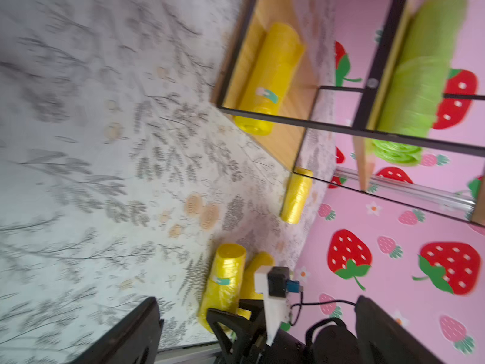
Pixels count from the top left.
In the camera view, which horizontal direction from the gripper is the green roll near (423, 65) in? Right
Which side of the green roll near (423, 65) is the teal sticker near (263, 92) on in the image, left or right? Left
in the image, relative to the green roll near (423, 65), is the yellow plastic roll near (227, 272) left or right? Left
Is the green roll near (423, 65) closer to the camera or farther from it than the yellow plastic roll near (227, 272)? Closer
